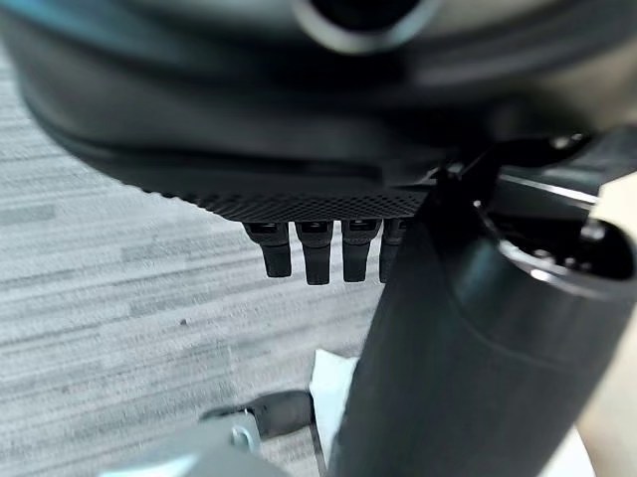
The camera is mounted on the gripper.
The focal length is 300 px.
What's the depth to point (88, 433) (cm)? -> 47.1 cm
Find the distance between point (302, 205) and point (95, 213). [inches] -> 24.3 in
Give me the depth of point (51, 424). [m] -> 0.463 m
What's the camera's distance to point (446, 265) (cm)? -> 6.6 cm
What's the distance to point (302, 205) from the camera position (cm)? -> 8.4 cm
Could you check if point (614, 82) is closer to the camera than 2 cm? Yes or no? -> no
